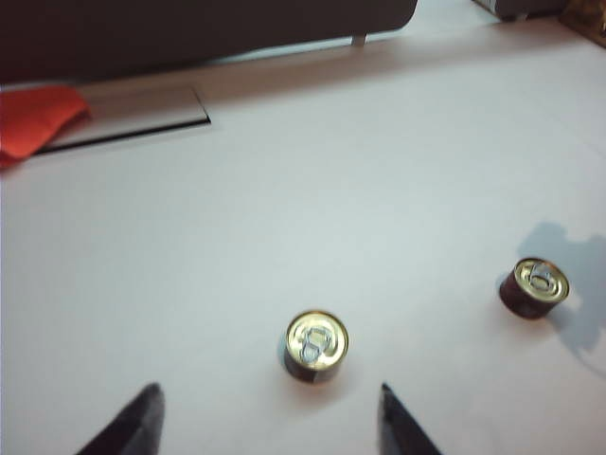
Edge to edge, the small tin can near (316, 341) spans 5.1 centimetres.
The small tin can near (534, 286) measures 6.3 centimetres across.
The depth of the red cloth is 52.7 centimetres.
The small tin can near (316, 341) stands 4.9 centimetres high.
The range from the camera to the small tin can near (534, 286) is 42.4 centimetres.
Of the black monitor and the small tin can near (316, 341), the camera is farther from the black monitor.
